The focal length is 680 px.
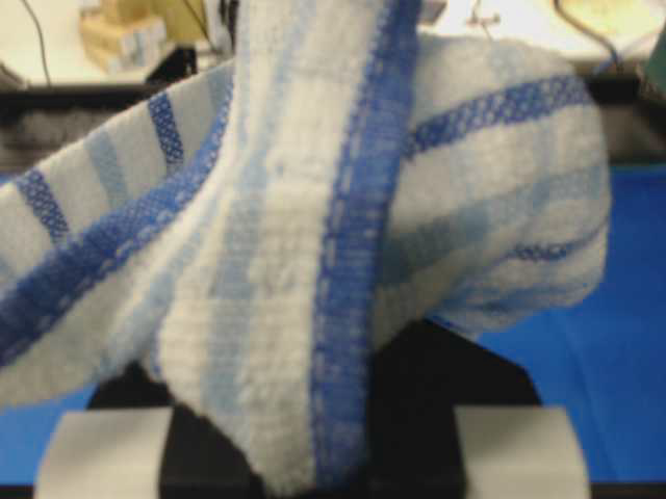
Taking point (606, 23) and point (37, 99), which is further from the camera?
point (606, 23)

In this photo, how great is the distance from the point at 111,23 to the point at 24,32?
0.337 metres

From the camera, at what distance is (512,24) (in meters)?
0.957

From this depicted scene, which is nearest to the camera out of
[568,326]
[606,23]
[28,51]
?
[568,326]

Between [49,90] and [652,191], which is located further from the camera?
[49,90]

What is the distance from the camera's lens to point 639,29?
37.18 inches

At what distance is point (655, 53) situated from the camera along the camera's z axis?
0.729 metres

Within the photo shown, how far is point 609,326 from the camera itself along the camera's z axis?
474 millimetres

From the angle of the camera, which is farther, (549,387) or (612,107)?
(612,107)

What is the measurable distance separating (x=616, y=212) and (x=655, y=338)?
0.140 metres

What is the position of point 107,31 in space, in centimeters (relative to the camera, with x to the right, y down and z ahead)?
(-81.7, -84.3, 249.5)

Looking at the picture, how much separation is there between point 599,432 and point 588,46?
0.658 metres

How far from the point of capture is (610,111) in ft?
2.362

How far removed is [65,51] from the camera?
269.8cm

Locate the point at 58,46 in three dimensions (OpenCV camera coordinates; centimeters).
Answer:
(-109.2, -86.4, 273.0)

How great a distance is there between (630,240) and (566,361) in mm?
149

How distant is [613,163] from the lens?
61.2cm

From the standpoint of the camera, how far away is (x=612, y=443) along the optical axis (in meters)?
0.405

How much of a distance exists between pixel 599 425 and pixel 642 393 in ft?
0.138

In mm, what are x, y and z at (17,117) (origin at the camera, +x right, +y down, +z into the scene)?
(-327, -149, 707)

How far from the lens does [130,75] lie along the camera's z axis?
249.5 centimetres

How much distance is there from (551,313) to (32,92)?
0.571 meters

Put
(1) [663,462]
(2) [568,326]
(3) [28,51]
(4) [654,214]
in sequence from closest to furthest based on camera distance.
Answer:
1. (1) [663,462]
2. (2) [568,326]
3. (4) [654,214]
4. (3) [28,51]
